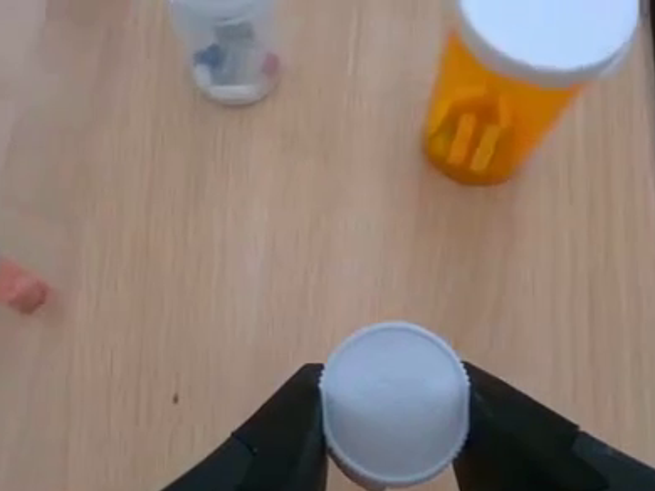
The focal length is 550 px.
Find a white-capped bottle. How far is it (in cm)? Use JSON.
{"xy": [390, 401], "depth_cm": 9.2}
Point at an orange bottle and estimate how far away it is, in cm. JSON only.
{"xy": [523, 76], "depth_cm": 13.7}
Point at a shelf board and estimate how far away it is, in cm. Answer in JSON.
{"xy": [224, 200], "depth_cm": 34.0}
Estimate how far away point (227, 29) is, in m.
0.196
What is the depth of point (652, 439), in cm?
30.7
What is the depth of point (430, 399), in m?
0.092
